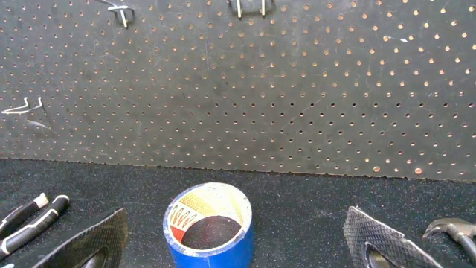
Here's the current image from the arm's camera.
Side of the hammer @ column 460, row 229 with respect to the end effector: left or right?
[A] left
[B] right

[B] right

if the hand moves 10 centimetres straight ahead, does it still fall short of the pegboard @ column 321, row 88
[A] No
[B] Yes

[B] Yes

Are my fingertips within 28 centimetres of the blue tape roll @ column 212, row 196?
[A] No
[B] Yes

[B] Yes

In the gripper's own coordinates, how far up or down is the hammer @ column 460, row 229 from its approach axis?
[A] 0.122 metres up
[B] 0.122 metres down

[B] 0.122 metres down

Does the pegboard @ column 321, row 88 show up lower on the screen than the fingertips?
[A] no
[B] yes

[A] no

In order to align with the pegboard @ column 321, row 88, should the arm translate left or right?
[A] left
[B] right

[B] right

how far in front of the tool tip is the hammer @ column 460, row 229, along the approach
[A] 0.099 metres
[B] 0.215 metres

[A] 0.099 metres

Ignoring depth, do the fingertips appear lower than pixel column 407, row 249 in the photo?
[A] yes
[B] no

[B] no

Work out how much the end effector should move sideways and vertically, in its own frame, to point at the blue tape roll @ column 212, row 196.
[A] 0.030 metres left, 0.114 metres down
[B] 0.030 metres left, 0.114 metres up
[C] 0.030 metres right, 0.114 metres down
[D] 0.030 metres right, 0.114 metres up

[A] 0.030 metres left, 0.114 metres down

